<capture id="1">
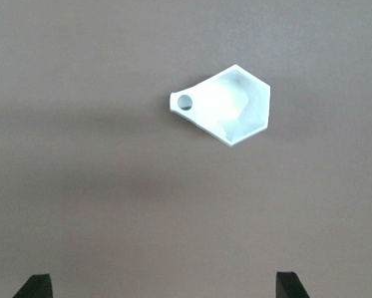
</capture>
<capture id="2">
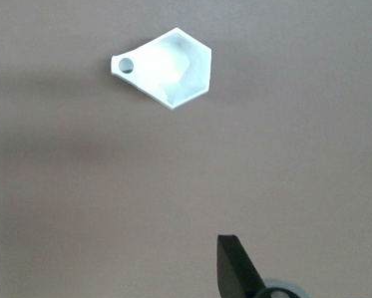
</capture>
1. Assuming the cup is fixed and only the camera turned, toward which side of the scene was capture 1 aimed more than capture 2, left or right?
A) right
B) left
B)
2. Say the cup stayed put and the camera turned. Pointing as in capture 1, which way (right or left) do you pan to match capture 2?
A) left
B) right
B)
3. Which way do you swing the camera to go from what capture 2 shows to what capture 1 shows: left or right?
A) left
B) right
A)
